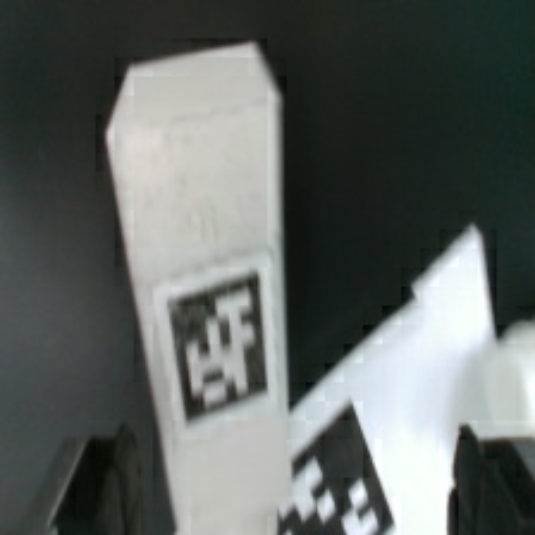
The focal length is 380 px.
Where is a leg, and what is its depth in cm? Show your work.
Pixel: (204, 240)
Opposite edges: (135, 292), (284, 288)
Span in the image = sqrt((284 - 135)**2 + (292 - 288)**2) = 149 px
True span ~ 3.1 cm
Depth = focal length * true span / span in the image = 380 * 3.1 / 149 = 7.9 cm
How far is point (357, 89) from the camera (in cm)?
10.6
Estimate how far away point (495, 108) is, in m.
0.117
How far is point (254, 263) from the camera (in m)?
0.081
